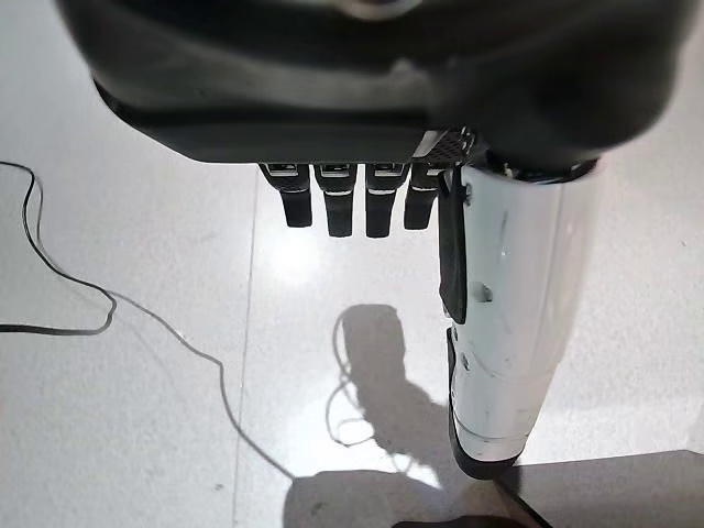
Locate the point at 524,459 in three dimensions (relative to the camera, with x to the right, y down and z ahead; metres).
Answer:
(0.189, 0.232, 0.413)

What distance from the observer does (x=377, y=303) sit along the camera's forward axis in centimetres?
50.1

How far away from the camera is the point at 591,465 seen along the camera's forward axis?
402 millimetres

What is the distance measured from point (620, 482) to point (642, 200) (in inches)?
14.46

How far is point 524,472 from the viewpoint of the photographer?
407 millimetres

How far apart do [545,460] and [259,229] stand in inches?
19.03

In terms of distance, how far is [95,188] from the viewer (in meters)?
0.590

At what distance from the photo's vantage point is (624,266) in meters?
0.476

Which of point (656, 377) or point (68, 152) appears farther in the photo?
point (68, 152)

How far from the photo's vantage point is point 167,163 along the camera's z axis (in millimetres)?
599

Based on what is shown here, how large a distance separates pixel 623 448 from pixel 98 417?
64.5 cm

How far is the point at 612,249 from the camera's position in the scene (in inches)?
19.14

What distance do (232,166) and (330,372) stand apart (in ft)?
1.215

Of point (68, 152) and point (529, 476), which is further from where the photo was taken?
point (68, 152)

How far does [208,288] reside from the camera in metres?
0.519

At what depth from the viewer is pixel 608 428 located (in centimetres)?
41.3

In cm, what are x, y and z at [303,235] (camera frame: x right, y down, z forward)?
(-8.9, -3.5, 54.3)

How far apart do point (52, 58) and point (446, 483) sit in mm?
1018

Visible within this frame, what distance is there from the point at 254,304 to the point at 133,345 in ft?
0.571

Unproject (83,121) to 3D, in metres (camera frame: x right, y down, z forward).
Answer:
(-0.503, -0.249, 0.642)
